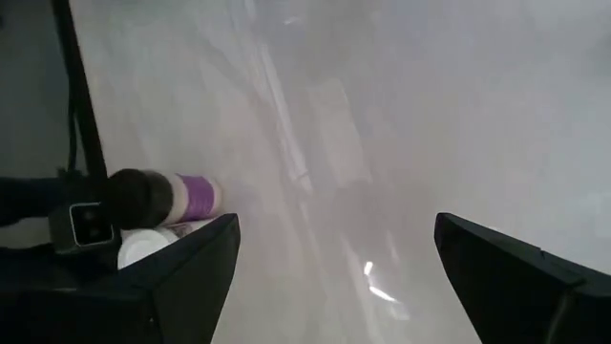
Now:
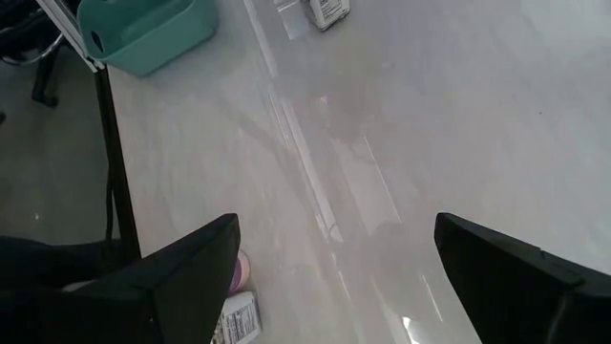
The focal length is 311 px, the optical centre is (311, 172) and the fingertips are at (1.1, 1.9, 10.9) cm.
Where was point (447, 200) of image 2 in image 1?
[419, 157]
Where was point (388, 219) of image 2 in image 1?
[360, 176]
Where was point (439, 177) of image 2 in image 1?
[414, 133]
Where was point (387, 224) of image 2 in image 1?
[359, 181]
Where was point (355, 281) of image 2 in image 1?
[324, 232]
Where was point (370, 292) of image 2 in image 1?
[338, 244]
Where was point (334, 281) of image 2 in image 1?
[302, 229]
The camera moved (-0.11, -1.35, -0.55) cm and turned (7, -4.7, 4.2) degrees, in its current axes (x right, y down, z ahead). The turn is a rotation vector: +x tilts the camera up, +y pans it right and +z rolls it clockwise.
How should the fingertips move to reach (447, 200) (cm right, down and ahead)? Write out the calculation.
Match in image 1: (419, 157)
Lens distortion: small
With the camera's turn undone = (419, 157) rotated by (-7, 4.7, -4.2) degrees = (448, 186)
Parallax in y = 186 - 200 = -14 px
Pixels from centre = 186 - 172 = 14 px
Depth = (focal length · move down - pixels from centre · move ahead) / parallax = (311 · (-1.35) - 14 · (-0.55)) / (-14) = (-419.85 - (-7.7)) / (-14) = -412.15 / (-14) = 29.4 cm
Right of the camera = (x - centre x) · depth / focal length = (447 - 311) · 29.4 / 311 = 12.9 cm
Down from the camera = (y - centre y) · depth / focal length = (200 - 172) · 29.4 / 311 = 2.6 cm
Offset = (right, down, depth) - fingertips = (12.9, 2.6, 29.4) - (1.1, 1.9, 10.9) = (11.8, 0.7, 18.5) cm
Between the fingers? no
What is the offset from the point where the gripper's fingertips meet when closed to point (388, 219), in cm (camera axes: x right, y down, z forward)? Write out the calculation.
Match in image 1: (360, 176)
Lens distortion: small
With the camera's turn undone = (360, 176) rotated by (-7, 4.7, -4.2) degrees = (389, 210)
Parallax in y = 210 - 219 = -9 px, too small to triangulate
Estimated depth ≈ 30.2 cm
Right of the camera = (x - centre x) · depth / focal length = (388 - 311) · 30.2 / 311 = 7.5 cm
Down from the camera = (y - centre y) · depth / focal length = (219 - 172) · 30.2 / 311 = 4.6 cm
Offset = (right, down, depth) - fingertips = (7.5, 4.6, 30.2) - (1.1, 1.9, 10.9) = (6.4, 2.7, 19.3) cm
Between the fingers? no
